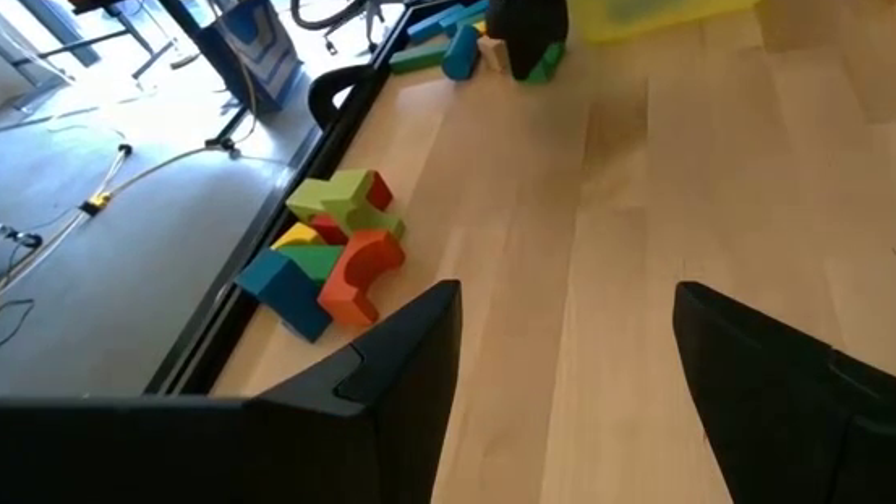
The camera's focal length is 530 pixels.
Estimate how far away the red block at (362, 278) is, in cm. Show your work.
True span: about 6.8 cm
Edge pixels: (340, 322), (386, 231)
Span in pixels = sqrt((386 - 340)^2 + (322 - 231)^2) = 102 px
Distance = focal length * true span / span in pixels = 530 * 6.8 / 102 = 35.3 cm
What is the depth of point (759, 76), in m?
0.399
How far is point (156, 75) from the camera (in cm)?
354.5
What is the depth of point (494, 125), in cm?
46.4
